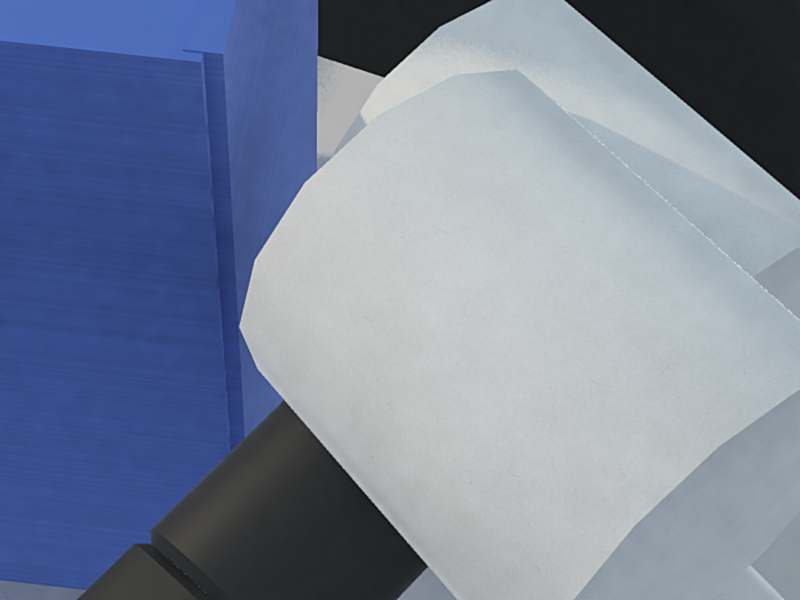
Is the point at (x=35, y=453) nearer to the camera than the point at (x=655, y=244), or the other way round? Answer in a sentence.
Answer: Weighing the point at (x=655, y=244) against the point at (x=35, y=453) for camera distance, the nearer is the point at (x=655, y=244).
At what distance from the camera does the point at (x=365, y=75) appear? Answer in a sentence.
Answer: The point at (x=365, y=75) has a depth from the camera of 89.7 cm.
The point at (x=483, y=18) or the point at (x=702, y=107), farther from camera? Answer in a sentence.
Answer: Measured from the camera, the farther of the point at (x=483, y=18) and the point at (x=702, y=107) is the point at (x=702, y=107).
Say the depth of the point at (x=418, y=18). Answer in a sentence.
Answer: Seen from the camera, the point at (x=418, y=18) lies at a depth of 133.2 cm.
